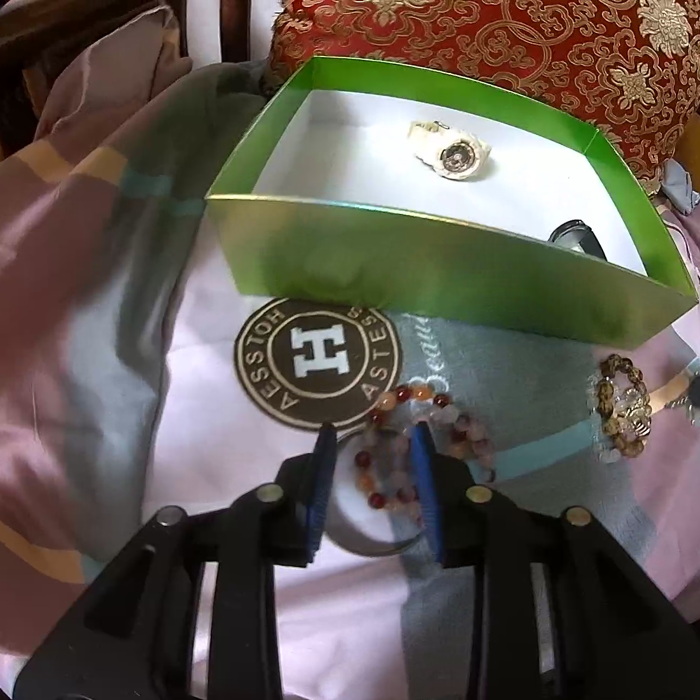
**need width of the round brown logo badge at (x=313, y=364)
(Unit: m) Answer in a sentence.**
For the round brown logo badge at (x=313, y=364), the width is 0.080 m.

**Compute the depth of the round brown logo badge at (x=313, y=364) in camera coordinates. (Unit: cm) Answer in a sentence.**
The distance between the lens and the round brown logo badge at (x=313, y=364) is 15.8 cm.

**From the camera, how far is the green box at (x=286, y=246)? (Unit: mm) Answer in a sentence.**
From the lens, the green box at (x=286, y=246) is about 136 mm away.

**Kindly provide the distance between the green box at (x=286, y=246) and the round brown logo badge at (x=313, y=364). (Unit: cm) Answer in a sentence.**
distance from the green box at (x=286, y=246) to the round brown logo badge at (x=313, y=364) is roughly 5.7 cm

